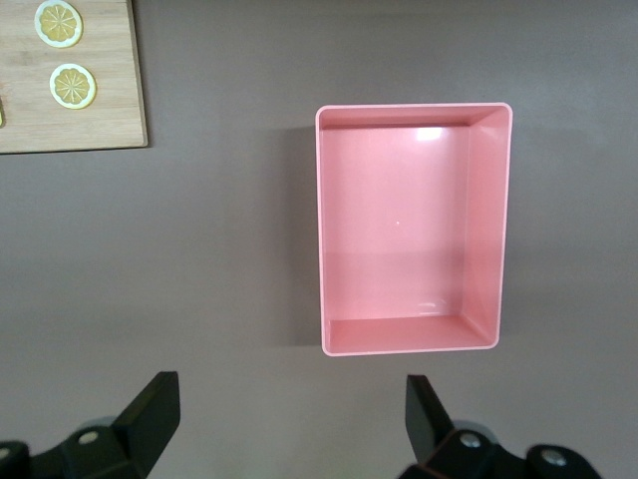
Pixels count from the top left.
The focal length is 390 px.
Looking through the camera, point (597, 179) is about 58.7 cm away.
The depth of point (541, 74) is 55.6 cm.
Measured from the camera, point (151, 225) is 57.6 cm away.
